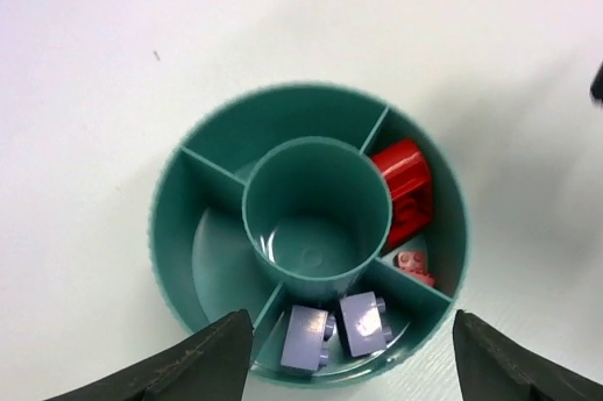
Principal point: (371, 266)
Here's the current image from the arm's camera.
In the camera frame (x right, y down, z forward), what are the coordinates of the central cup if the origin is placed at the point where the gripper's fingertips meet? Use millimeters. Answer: (-24, -57, 110)
